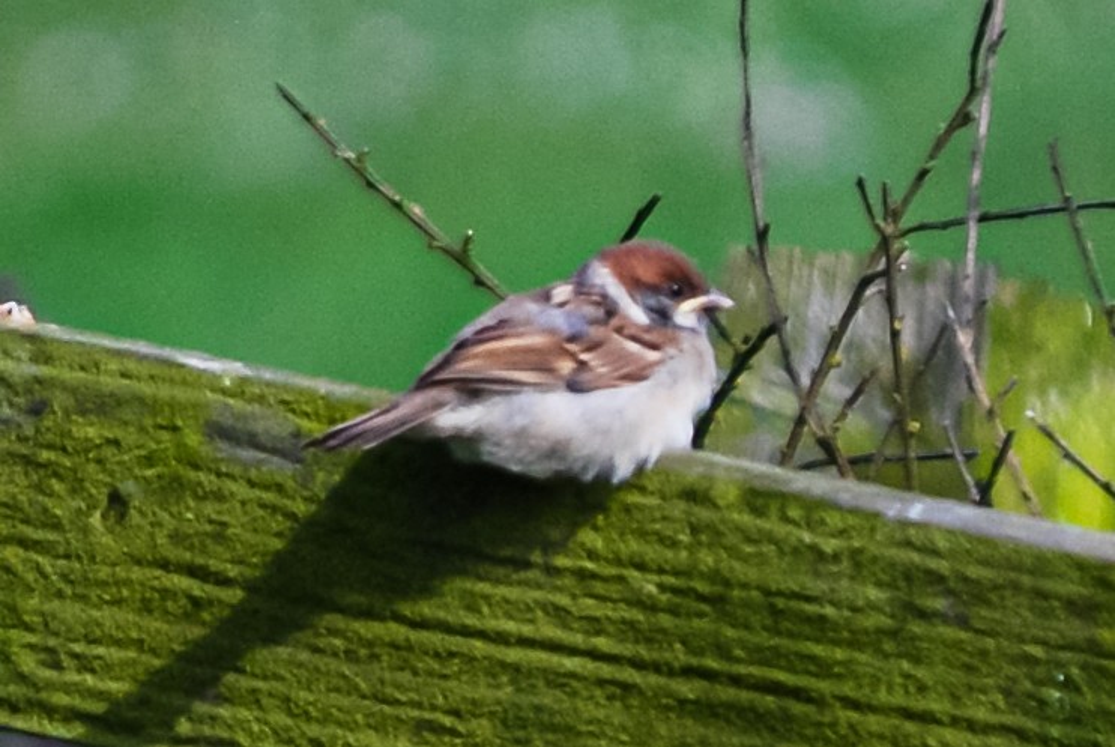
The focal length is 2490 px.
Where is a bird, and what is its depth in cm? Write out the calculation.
Pixel: (568, 375)
Edges: (307, 447), (731, 305)
Apparent span = sqrt((731 - 307)^2 + (447 - 305)^2) = 447 px
Real span: about 12.0 cm
Depth = focal length * real span / apparent span = 2490 * 12.0 / 447 = 66.8 cm
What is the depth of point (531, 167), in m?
0.79
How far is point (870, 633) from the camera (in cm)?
50.5
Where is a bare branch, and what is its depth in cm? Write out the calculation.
Pixel: (398, 200)
Edges: (275, 86), (504, 296)
Apparent span = sqrt((504 - 275)^2 + (296 - 86)^2) = 311 px
Real span: about 9.8 cm
Depth = focal length * real span / apparent span = 2490 * 9.8 / 311 = 78.5 cm
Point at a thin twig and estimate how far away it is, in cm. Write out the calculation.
Pixel: (897, 341)
Edges: (885, 182), (909, 489)
Apparent span = sqrt((909 - 885)^2 + (489 - 182)^2) = 308 px
Real span: about 9.0 cm
Depth = focal length * real span / apparent span = 2490 * 9.0 / 308 = 72.8 cm
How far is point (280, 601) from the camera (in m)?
0.53
